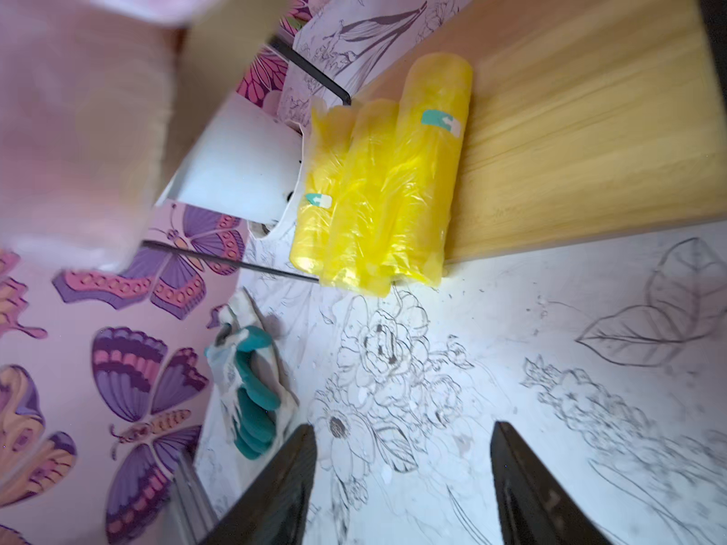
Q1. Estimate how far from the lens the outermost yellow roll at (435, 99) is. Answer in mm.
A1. 195

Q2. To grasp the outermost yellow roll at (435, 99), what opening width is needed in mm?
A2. 41

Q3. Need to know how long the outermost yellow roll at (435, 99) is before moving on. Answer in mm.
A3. 142

